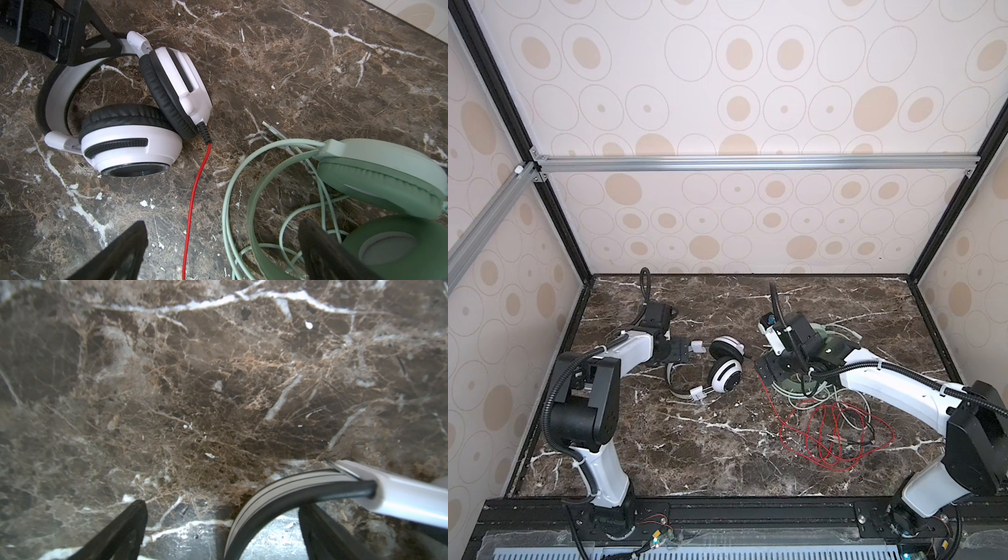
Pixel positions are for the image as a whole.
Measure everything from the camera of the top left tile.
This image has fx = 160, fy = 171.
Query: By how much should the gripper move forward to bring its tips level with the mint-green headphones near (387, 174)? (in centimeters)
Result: The mint-green headphones near (387, 174): 4.6 centimeters.
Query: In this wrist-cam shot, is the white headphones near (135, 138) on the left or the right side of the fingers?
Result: Left, that's it.
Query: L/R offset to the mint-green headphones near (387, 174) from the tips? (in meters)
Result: 0.146 meters to the right or so.
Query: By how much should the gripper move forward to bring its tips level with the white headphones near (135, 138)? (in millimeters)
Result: The white headphones near (135, 138): 68 millimeters.
